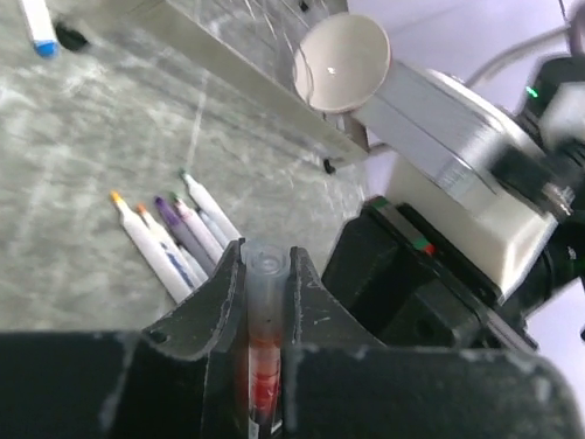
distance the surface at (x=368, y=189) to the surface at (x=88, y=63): 0.512 m
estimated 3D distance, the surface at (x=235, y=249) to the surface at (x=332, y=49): 0.451 m
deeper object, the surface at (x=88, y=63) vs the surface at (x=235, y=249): the surface at (x=88, y=63)
